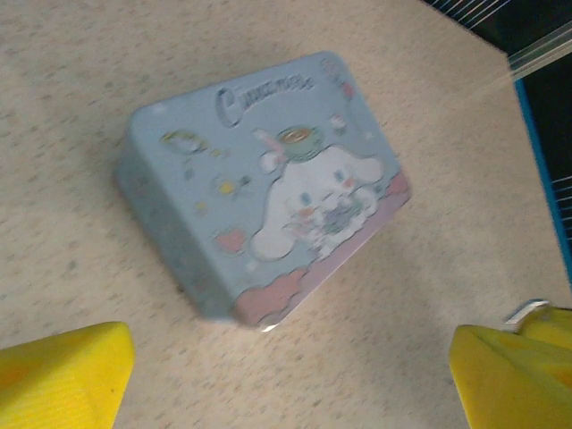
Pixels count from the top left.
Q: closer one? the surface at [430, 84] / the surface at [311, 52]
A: the surface at [311, 52]
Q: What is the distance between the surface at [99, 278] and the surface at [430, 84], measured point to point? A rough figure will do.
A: My estimate is 47 cm.
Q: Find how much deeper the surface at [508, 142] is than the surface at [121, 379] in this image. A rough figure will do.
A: Looks like 49 cm.
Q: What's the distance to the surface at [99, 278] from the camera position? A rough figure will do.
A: 21 cm from the camera.
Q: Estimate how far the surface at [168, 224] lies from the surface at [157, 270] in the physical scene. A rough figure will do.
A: Close to 6 cm.
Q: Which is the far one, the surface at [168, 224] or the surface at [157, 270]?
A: The surface at [157, 270] is the farther one.
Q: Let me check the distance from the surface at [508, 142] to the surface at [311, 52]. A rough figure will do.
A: Best guess: 41 cm.
